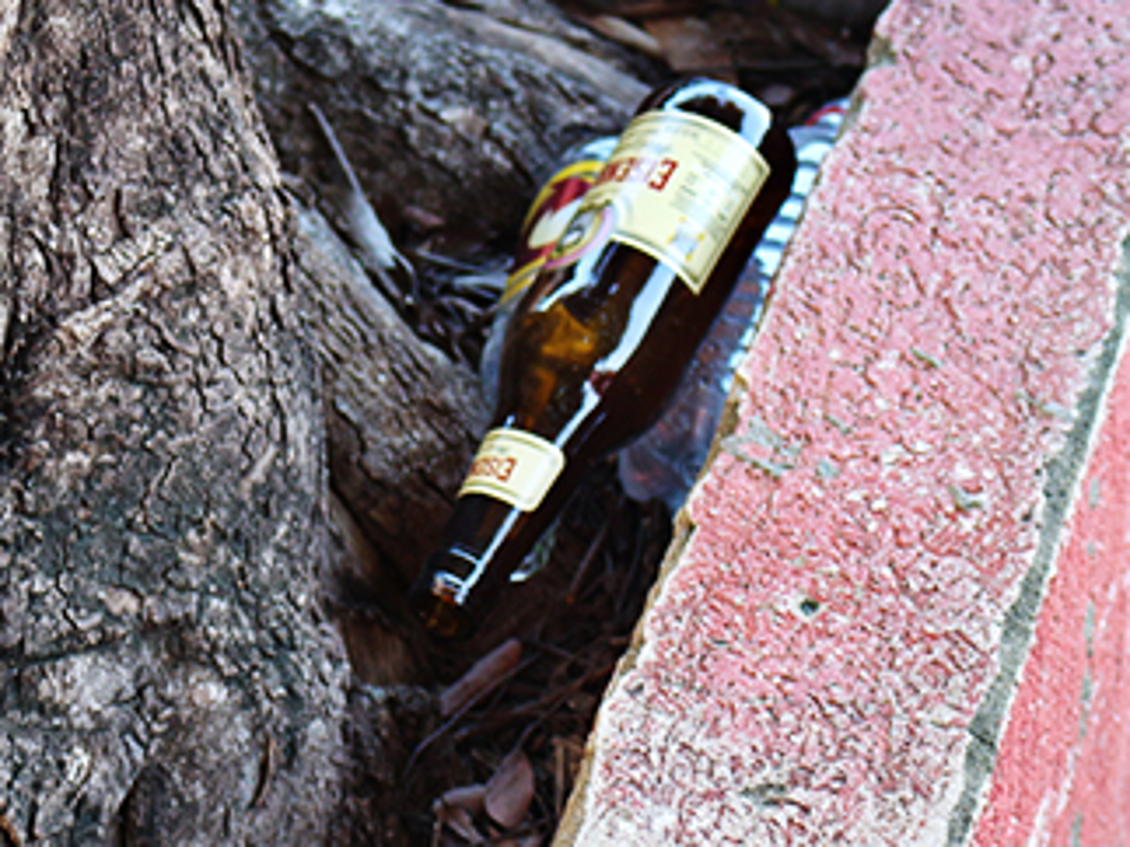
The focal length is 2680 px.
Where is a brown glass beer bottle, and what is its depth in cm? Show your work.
Location: (613, 323)
Edge pixels: (432, 624), (746, 92)
Span in pixels = √((746 − 432)² + (624 − 92)²) = 618 px
Actual span ≈ 21.8 cm
Distance = focal length × actual span ÷ span in pixels = 2680 × 21.8 ÷ 618 = 94.5 cm
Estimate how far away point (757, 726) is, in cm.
77.9
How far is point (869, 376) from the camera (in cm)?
84.6
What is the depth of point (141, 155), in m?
0.810
